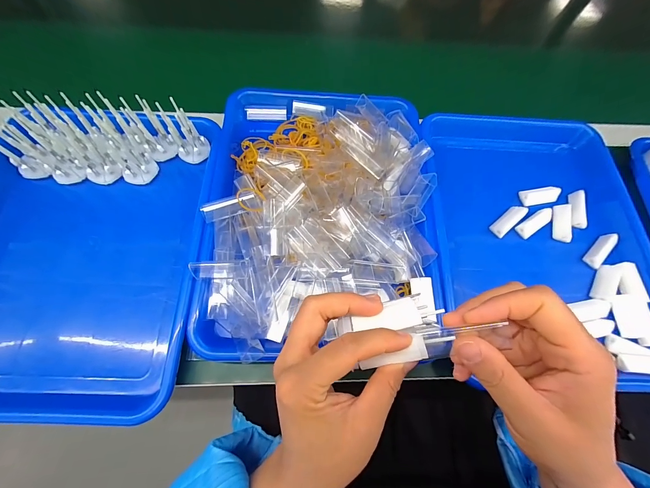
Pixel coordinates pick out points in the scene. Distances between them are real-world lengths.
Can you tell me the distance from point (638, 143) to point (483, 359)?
0.451m

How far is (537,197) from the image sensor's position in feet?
1.205

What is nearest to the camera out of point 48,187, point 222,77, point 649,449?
point 48,187

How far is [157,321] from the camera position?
299 millimetres

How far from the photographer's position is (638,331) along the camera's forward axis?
0.318m

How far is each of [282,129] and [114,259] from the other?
0.253m

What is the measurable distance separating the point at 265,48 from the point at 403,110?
1.204 meters

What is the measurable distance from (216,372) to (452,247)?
11.53 inches

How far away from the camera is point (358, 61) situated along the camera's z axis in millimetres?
1391

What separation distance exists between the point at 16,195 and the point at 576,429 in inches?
21.22

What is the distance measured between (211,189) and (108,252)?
132mm

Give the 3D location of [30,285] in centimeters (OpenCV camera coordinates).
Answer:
(-30.1, 4.2, 30.3)

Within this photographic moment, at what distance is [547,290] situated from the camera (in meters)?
0.169

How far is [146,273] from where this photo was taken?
0.316 m

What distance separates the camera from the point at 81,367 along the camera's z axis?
0.284 meters

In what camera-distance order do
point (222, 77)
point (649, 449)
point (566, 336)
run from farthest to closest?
point (222, 77)
point (649, 449)
point (566, 336)

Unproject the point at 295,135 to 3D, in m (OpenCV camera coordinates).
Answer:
(-0.038, -0.138, 0.377)

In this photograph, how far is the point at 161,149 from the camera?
1.162ft

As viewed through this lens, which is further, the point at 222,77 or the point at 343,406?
the point at 222,77

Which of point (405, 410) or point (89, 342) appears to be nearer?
point (89, 342)

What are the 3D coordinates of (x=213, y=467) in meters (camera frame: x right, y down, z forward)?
(-0.080, 0.160, 0.212)

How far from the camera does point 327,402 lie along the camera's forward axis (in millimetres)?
170

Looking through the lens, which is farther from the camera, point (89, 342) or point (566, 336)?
point (89, 342)
